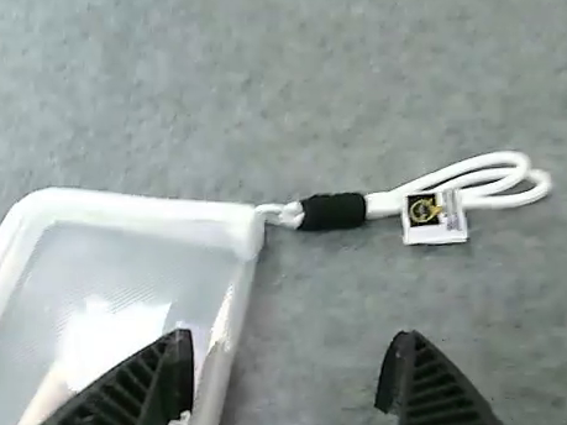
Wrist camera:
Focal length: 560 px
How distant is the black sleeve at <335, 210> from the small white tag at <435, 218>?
0.046 m

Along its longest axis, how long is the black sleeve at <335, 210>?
0.028 m

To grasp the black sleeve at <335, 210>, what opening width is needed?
0.017 m

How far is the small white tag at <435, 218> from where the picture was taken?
0.260 m

